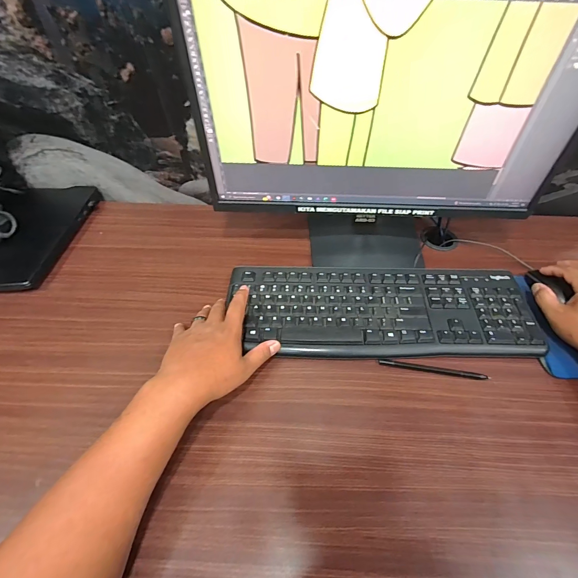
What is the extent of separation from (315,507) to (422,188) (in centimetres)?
43.8

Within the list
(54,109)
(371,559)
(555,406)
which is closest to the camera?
(371,559)

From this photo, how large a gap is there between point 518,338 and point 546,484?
17.1cm

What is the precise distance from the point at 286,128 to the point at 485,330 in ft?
1.246

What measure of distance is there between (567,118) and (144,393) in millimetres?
584

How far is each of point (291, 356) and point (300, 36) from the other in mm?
368

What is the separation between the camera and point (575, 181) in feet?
1.918

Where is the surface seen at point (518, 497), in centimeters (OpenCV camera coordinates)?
(24.0, 21.7, 31.4)

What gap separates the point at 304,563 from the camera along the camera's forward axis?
289 mm

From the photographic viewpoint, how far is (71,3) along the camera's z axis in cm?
44.9

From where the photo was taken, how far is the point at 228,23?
0.342m

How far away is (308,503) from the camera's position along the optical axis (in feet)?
1.050

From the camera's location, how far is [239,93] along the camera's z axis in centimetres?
39.2

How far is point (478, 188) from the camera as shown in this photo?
0.458m

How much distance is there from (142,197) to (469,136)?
1.988ft

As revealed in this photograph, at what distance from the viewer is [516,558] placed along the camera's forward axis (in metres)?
0.282

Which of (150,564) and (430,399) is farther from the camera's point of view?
(430,399)

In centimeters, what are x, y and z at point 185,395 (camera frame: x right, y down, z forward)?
(-10.1, 10.5, 32.1)

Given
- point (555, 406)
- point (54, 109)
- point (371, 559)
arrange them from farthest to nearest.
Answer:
point (54, 109) > point (555, 406) > point (371, 559)

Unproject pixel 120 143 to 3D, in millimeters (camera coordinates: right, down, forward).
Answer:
(-299, -261, 594)

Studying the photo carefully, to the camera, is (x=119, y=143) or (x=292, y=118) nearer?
(x=292, y=118)

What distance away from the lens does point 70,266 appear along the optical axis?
0.554 metres

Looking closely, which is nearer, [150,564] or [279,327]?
[150,564]
